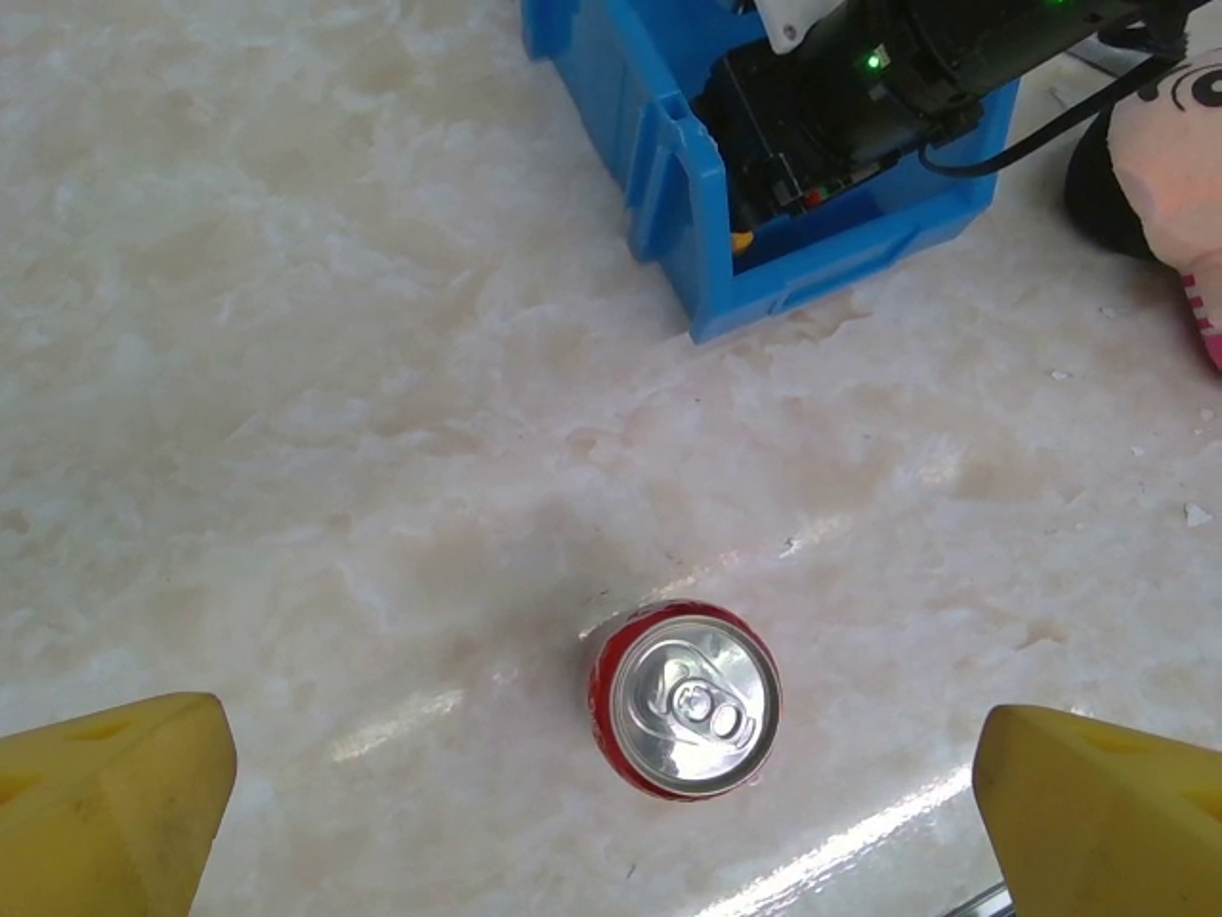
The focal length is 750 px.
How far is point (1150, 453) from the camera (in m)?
0.391
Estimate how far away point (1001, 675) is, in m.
0.359
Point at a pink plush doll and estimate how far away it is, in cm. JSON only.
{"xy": [1165, 138], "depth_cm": 34.3}
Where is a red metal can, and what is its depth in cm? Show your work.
Pixel: (684, 682)
Opposite edges: (683, 600), (683, 799)
Size in the image = 799 - 600 = 199 px
True size: about 6.2 cm
Depth = focal length * true size / size in the image = 750 * 6.2 / 199 = 23.4 cm
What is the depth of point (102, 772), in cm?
7.0
